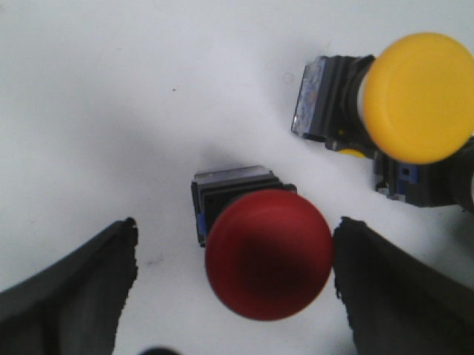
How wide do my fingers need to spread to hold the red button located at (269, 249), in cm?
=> about 3.8 cm
